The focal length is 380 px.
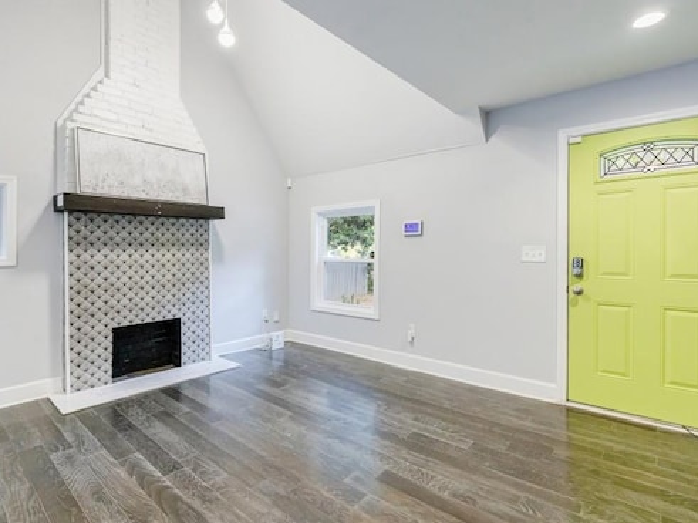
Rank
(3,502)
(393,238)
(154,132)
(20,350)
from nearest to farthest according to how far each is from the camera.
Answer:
(3,502) < (20,350) < (154,132) < (393,238)

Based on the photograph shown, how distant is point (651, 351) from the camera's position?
3003 mm

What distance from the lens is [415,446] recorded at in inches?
99.5

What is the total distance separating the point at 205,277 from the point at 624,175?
3.96 metres

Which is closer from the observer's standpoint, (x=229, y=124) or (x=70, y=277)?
(x=70, y=277)

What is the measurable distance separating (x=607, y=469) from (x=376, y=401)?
1.56m

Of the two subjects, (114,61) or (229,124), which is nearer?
(114,61)

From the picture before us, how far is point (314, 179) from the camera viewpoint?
5.05 meters

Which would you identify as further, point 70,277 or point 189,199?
point 189,199

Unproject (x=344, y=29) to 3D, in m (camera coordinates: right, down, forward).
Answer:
(-0.03, -1.32, 2.15)

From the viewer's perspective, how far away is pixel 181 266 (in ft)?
13.0

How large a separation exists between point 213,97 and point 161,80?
2.24 ft

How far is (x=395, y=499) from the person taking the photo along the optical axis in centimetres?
199

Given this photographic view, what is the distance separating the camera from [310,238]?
16.7 ft

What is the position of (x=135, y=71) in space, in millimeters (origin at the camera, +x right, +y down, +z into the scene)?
(-2095, -1857, 3549)

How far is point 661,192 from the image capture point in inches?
116

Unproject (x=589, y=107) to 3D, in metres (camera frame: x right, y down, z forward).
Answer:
(1.88, -1.22, 3.17)

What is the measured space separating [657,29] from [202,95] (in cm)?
397

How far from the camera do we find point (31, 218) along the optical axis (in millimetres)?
3003

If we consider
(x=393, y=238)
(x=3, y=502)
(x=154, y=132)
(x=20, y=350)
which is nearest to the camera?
(x=3, y=502)

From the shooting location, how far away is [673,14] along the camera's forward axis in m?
2.19

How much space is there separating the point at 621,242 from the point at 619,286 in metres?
0.34

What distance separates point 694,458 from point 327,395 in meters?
2.43
